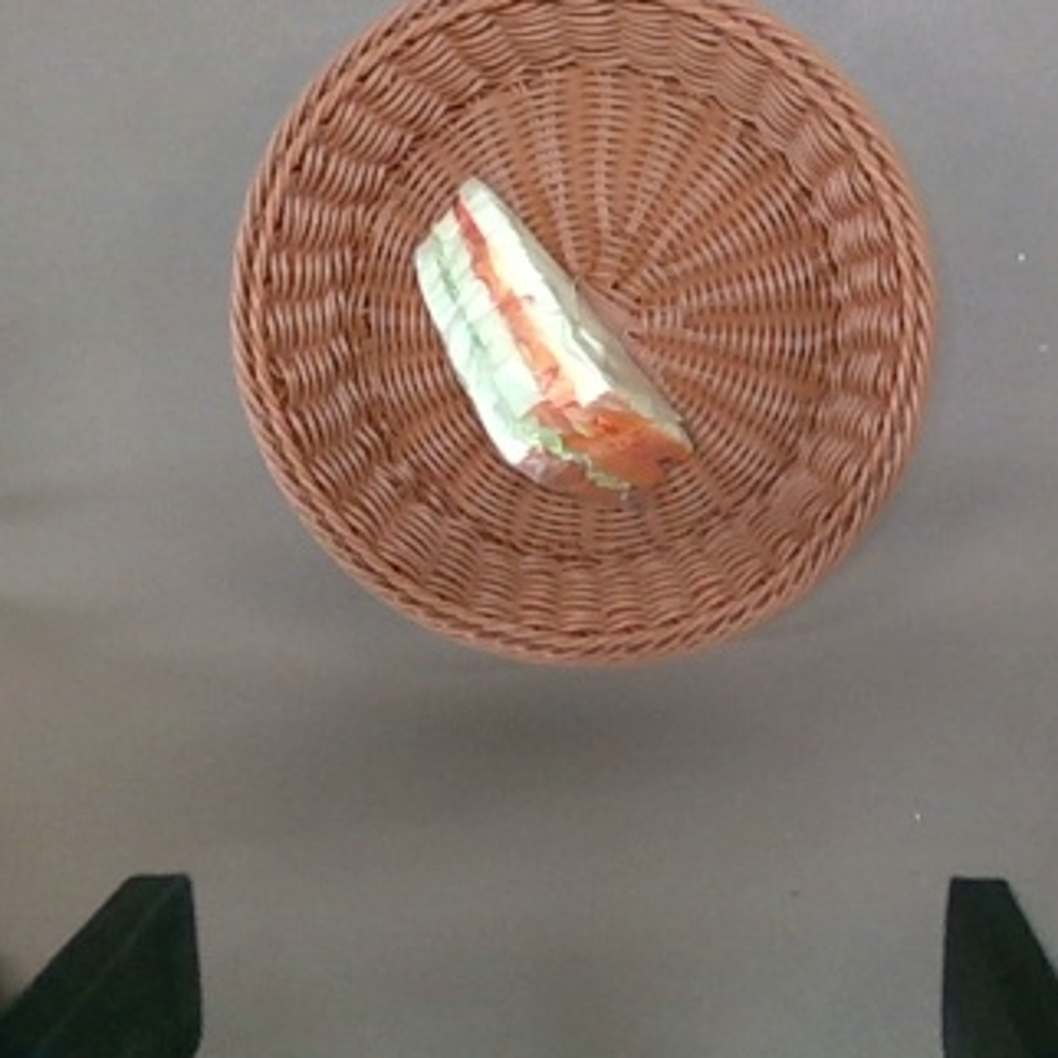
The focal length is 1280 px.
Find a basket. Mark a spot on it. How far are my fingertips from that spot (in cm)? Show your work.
Where the fingertips would meet: at (581, 898), depth ≈ 16.3 cm
Basket: at (340, 409), depth ≈ 57.0 cm
Forward = object depth - fingertip depth = 57.0 - 16.3 = 40.7 cm
Right of the fingertips ≈ -13.8 cm
Down from the fingertips ≈ -8.9 cm
Total distance = √(forward² + right² + down²) = √(40.7² + (-13.8)² + (-8.9)²) = 43.9 cm
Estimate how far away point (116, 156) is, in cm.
57.4
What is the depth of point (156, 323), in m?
0.589
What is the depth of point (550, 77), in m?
0.552
